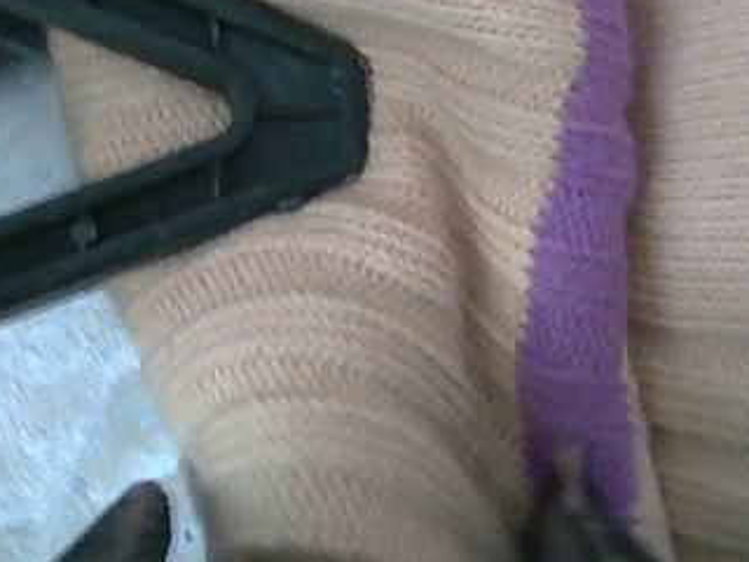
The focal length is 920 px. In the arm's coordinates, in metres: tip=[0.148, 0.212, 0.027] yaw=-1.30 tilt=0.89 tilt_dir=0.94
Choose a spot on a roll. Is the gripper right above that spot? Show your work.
Roll: pixel (352, 338)
Where the gripper would land: (356, 532)
Error right in the picture ≈ 0.009 m
Error up in the picture ≈ 0.019 m
Picture right, in the arm's axes = (cos(yaw), sin(yaw)) = (cos(-1.30), sin(-1.30)) = (0.267, -0.964)
Picture up, in the arm's axes = (-sin(yaw), cos(yaw)) = (0.964, 0.267)
Move = error right × picture right + error up × picture up = 0.009 × (0.267, -0.964) + 0.019 × (0.964, 0.267) = (0.021, -0.004) m
Goal = tip + move = (0.148, 0.212) + (0.021, -0.004) = (0.169, 0.208) m
Distance to move = √(0.021² + (-0.004)²) = 0.021 m
Lined up (within 0.02 m)? 0.021 ≥ 0.02, so no
